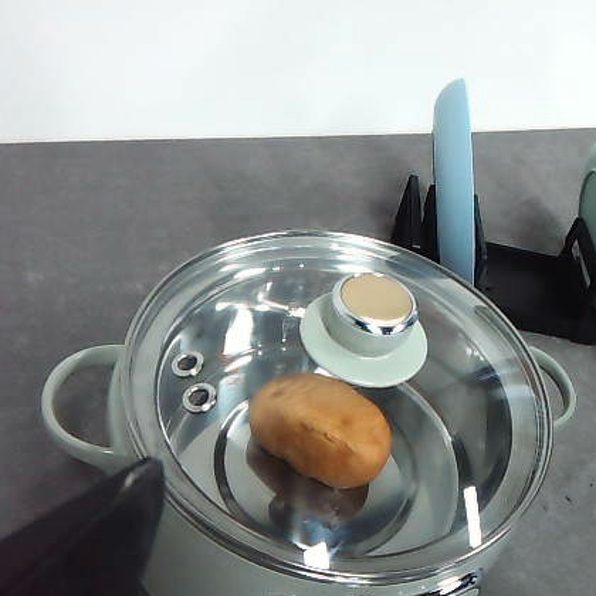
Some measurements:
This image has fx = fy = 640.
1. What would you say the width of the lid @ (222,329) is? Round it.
Close to 9 in.
